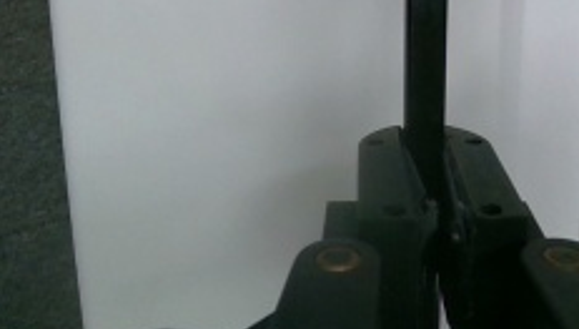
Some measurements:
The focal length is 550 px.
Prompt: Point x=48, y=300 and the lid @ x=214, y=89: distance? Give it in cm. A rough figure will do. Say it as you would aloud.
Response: One hundred one centimetres

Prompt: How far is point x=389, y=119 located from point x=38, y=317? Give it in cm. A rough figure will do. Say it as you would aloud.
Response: One hundred five centimetres

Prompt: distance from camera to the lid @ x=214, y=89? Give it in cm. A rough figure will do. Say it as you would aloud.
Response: Seventeen centimetres

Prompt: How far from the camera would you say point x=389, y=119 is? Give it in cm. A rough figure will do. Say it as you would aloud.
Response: Seventeen centimetres

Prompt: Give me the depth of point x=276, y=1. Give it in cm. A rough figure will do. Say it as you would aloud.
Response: Sixteen centimetres

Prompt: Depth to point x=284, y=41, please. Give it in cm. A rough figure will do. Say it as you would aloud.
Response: Seventeen centimetres

